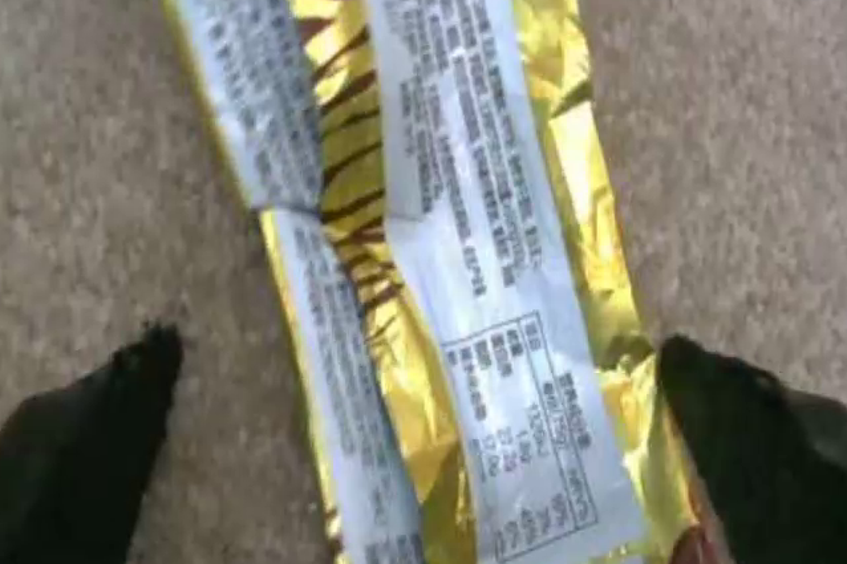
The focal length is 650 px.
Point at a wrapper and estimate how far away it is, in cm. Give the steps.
Position in the image: (396, 74)
Edges: (302, 370), (630, 286)
Apparent span = sqrt((630 - 302)^2 + (370 - 286)^2) = 339 px
Real span: about 6.9 cm
Distance = focal length * real span / apparent span = 650 * 6.9 / 339 = 13.2 cm
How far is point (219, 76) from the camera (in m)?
0.128
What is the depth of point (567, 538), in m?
0.129
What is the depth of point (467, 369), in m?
0.129
